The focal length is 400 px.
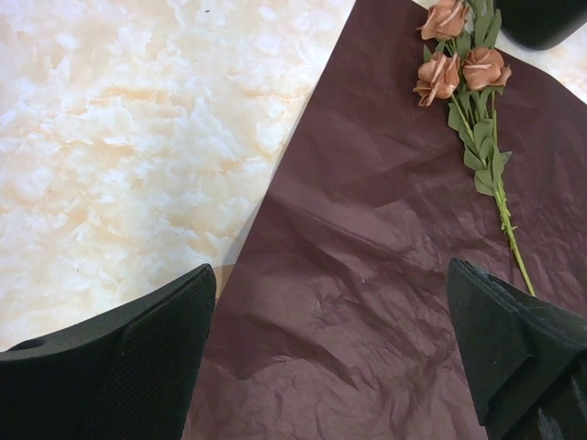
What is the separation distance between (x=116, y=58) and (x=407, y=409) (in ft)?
1.314

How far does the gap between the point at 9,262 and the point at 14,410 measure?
31.4 centimetres

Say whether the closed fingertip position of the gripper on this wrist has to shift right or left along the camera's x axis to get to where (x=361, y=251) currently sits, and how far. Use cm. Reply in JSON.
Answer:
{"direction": "right", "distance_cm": 4.7}

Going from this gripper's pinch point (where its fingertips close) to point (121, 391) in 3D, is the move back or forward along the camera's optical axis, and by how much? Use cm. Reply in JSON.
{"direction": "back", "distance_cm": 6.2}

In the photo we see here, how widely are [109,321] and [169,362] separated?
0.022 meters

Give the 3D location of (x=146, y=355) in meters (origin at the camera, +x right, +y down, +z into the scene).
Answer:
(-0.034, 0.032, 0.097)

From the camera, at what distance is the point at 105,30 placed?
0.358 meters

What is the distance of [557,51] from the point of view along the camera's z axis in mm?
434

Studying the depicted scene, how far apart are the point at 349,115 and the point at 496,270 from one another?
21.4 cm

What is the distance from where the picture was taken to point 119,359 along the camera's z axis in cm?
8.5

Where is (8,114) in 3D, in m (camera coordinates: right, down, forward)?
(-0.224, -0.084, 0.337)

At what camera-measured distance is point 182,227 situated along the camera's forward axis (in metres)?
0.344

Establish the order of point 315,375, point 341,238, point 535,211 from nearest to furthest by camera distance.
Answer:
1. point 315,375
2. point 341,238
3. point 535,211

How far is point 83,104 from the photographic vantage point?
346 millimetres

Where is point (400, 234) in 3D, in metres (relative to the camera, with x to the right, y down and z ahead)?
(0.102, 0.014, 0.370)

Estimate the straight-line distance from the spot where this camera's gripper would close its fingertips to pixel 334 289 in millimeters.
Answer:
206

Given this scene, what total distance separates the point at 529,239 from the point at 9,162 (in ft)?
1.566

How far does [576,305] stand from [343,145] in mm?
301

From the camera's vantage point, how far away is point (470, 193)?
1.277ft

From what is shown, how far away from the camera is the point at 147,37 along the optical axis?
14.30 inches

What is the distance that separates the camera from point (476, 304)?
115 millimetres

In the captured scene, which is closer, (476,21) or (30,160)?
(30,160)

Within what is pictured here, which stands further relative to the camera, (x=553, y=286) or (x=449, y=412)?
(x=553, y=286)

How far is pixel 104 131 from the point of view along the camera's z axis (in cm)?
34.6

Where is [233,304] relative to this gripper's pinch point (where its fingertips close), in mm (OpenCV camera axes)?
(-64, 50, 182)

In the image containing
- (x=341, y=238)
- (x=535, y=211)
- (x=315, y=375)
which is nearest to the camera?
(x=315, y=375)

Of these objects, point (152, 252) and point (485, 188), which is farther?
point (485, 188)
